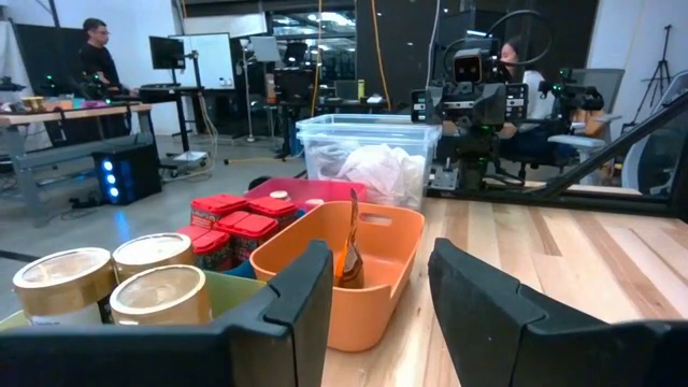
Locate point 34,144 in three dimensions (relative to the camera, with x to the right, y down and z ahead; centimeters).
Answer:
(-273.7, -46.0, 302.0)

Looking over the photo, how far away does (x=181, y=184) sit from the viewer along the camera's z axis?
12.146 feet

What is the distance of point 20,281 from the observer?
25.8cm

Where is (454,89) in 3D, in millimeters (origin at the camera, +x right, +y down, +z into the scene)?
(178, -179, 579)

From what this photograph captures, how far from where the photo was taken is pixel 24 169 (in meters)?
2.91

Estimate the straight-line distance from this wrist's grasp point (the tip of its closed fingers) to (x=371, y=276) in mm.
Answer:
367

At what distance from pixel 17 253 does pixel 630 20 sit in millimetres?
5775

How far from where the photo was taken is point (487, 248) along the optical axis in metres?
0.53

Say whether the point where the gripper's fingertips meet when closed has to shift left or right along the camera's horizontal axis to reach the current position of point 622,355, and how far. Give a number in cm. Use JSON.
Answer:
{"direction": "right", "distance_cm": 2.1}

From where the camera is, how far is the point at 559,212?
64.9 centimetres

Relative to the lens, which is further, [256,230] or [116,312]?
[256,230]

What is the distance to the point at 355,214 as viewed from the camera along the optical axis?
40.1 centimetres

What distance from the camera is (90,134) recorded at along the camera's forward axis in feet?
11.01

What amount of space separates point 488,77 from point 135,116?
13.577ft

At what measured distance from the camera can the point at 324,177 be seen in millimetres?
678

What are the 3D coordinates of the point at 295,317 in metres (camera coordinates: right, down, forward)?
(-0.009, 0.021, 0.061)

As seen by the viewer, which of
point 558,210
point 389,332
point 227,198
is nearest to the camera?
point 389,332

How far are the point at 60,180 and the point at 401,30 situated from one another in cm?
358.8

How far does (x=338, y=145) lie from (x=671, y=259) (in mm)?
528

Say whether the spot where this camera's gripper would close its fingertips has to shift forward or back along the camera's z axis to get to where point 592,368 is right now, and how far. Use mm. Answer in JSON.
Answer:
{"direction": "back", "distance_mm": 66}

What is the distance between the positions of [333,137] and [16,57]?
156.10 inches

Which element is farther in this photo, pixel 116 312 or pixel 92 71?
pixel 92 71

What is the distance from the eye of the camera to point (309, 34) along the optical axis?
4.41 meters

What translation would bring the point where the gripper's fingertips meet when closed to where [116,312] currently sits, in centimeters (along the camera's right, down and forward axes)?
(-17.0, 6.1, 12.9)

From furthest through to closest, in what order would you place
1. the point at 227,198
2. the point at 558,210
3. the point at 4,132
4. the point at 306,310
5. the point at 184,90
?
1. the point at 184,90
2. the point at 4,132
3. the point at 558,210
4. the point at 227,198
5. the point at 306,310

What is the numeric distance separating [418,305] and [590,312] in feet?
0.62
